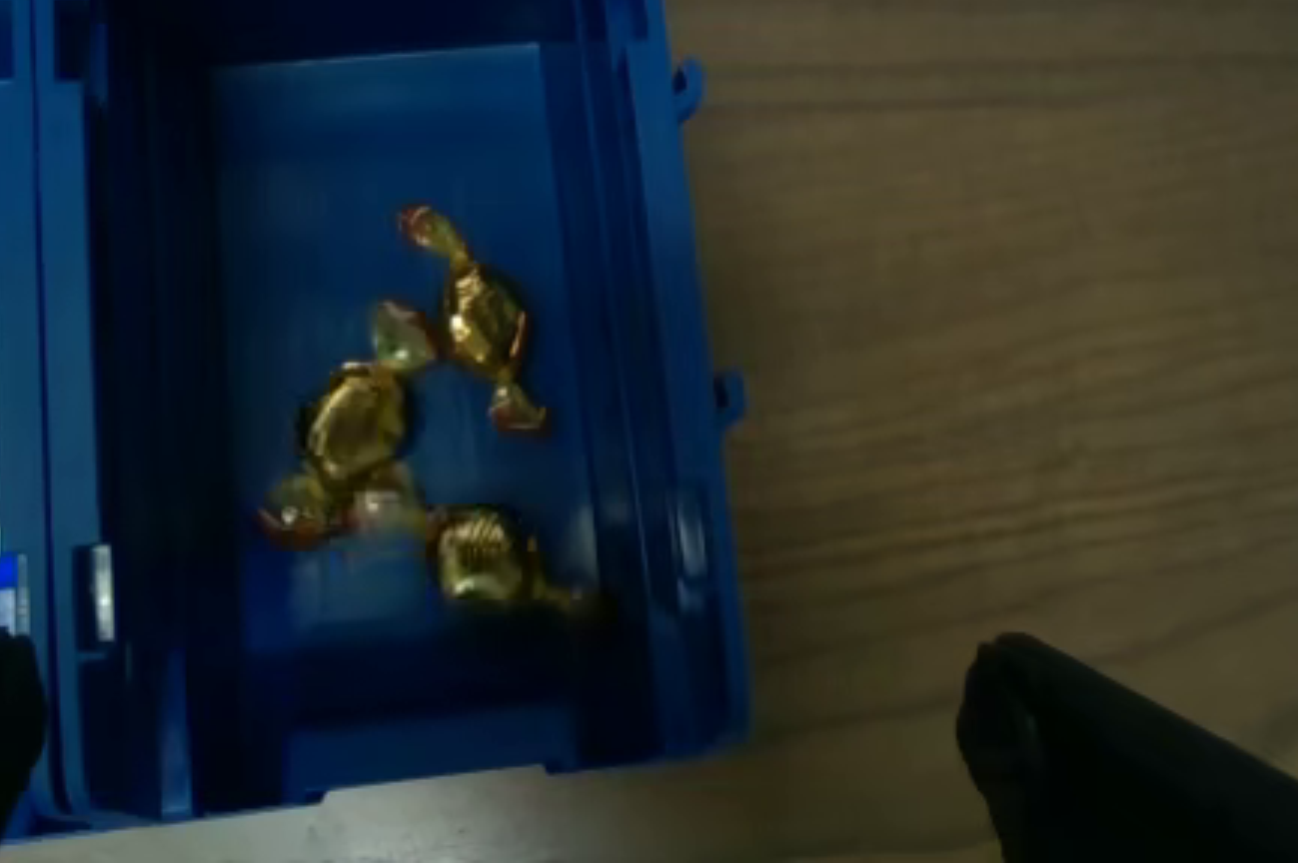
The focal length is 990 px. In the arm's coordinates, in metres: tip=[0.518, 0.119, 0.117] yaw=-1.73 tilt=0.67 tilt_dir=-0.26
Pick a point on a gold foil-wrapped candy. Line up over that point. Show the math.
Gold foil-wrapped candy: pixel (484, 319)
Going straight down, the gripper lands at: (478, 562)
Gap right in the picture ≈ -0.001 m
Gap up in the picture ≈ 0.054 m
Picture right, in the arm's axes = (cos(yaw), sin(yaw)) = (cos(-1.73), sin(-1.73)) = (-0.159, -0.987)
Picture up, in the arm's axes = (-sin(yaw), cos(yaw)) = (0.987, -0.159)
Move = gap right × picture right + gap up × picture up = -0.001 × (-0.159, -0.987) + 0.054 × (0.987, -0.159) = (0.053, -0.008) m
Target = tip + move = (0.518, 0.119) + (0.053, -0.008) = (0.571, 0.111) m
Length of the move = √(0.053² + (-0.008)²) = 0.054 m
Lined up before moving (within 0.02 m)? 0.054 ≥ 0.02, so no
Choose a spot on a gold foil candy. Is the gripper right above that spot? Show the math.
Gold foil candy: pixel (484, 552)
Going straight down, the gripper lands at: (478, 562)
Gap right in the picture ≈ 0.001 m
Gap up in the picture ≈ 0.002 m
Picture right, in the arm's axes = (cos(yaw), sin(yaw)) = (cos(-1.73), sin(-1.73)) = (-0.159, -0.987)
Picture up, in the arm's axes = (-sin(yaw), cos(yaw)) = (0.987, -0.159)
Move = gap right × picture right + gap up × picture up = 0.001 × (-0.159, -0.987) + 0.002 × (0.987, -0.159) = (0.002, -0.001) m
Target = tip + move = (0.518, 0.119) + (0.002, -0.001) = (0.520, 0.118) m
Length of the move = √(0.002² + (-0.001)²) = 0.002 m
Lined up (within 0.02 m)? 0.002 < 0.02, so yes
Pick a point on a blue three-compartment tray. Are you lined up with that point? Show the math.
Blue three-compartment tray: pixel (172, 37)
Going straight down, the gripper lands at: (478, 562)
Gap right in the picture ≈ -0.069 m
Gap up in the picture ≈ 0.108 m
Picture right, in the arm's axes = (cos(yaw), sin(yaw)) = (cos(-1.73), sin(-1.73)) = (-0.159, -0.987)
Picture up, in the arm's axes = (-sin(yaw), cos(yaw)) = (0.987, -0.159)
Move = gap right × picture right + gap up × picture up = -0.069 × (-0.159, -0.987) + 0.108 × (0.987, -0.159) = (0.118, 0.051) m
Target = tip + move = (0.518, 0.119) + (0.118, 0.051) = (0.636, 0.170) m
Length of the move = √(0.118² + 0.051²) = 0.129 m
Lined up (within 0.02 m)? 0.129 ≥ 0.02, so no
